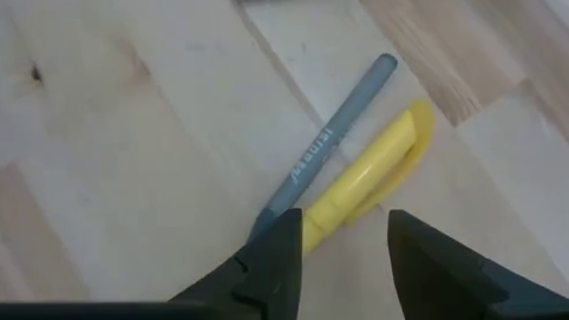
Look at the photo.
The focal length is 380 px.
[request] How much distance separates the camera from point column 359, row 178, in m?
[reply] 0.132
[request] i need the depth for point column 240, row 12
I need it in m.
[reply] 0.151
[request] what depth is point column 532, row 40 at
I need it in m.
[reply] 0.160
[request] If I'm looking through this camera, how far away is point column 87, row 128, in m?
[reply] 0.136
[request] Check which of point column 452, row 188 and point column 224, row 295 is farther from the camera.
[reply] point column 452, row 188
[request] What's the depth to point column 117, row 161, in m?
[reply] 0.134
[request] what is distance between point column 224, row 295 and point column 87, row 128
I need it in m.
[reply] 0.100
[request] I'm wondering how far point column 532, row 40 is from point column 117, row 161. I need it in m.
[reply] 0.175
